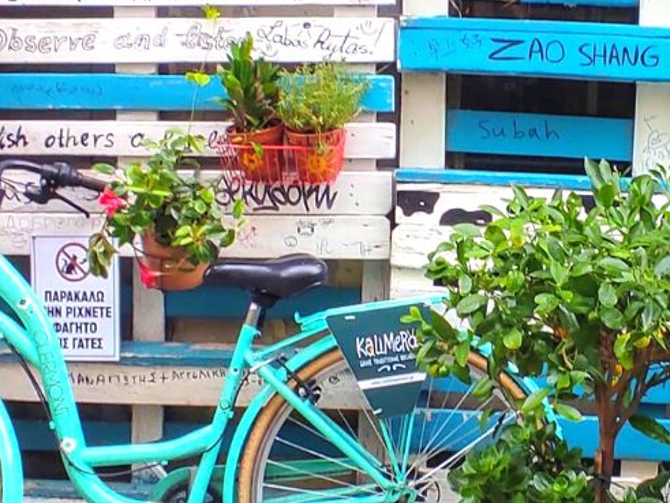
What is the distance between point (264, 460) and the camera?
3.48 metres

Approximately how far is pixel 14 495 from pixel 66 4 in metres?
1.44

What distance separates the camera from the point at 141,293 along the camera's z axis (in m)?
3.85

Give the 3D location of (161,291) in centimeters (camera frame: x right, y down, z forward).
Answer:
(-54, 12, 379)

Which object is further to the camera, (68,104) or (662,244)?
(68,104)

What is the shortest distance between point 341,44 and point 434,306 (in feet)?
2.72

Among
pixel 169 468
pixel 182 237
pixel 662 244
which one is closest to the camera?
pixel 662 244

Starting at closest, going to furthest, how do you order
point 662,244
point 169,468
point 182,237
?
point 662,244, point 182,237, point 169,468

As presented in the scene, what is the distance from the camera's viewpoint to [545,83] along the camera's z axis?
12.6 feet

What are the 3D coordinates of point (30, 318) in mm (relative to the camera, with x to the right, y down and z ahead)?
(-833, 183, 3361)

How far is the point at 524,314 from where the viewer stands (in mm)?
2499

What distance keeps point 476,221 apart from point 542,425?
103 cm

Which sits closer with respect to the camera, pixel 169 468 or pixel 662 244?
pixel 662 244

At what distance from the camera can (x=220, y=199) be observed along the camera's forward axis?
3685 mm

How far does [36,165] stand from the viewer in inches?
131

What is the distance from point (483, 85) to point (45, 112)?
54.1 inches

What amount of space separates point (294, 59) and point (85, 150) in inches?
27.2

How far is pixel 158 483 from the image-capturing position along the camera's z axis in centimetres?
361

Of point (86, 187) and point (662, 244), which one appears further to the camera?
point (86, 187)

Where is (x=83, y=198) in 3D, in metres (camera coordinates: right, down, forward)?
(-0.77, -0.16, 3.77)

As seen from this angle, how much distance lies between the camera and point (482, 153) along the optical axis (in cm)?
382

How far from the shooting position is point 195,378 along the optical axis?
150 inches

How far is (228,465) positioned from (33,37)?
1.41 meters
